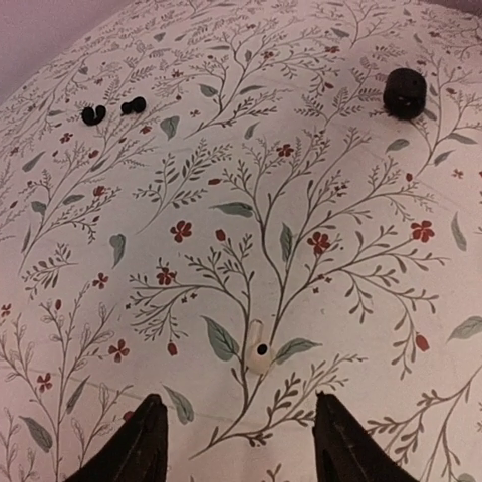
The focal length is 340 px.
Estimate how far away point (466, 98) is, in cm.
27.8
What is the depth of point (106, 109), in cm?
34.2
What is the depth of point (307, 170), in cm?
25.3
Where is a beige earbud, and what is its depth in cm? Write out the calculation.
Position in the image: (259, 355)
Opposite edges: (260, 321), (260, 375)
Size in pixels = 375 - 321 = 54 px
Real size: about 3.1 cm
Distance = focal length * real size / size in pixels = 340 * 3.1 / 54 = 19.5 cm
